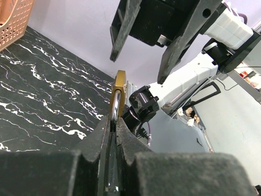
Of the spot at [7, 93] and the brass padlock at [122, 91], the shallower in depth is the brass padlock at [122, 91].
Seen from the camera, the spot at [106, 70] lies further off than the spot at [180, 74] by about 27 centimetres.
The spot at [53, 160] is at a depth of 3 centimetres.
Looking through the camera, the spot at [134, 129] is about 58 centimetres away.
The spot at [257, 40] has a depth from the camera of 45 centimetres.
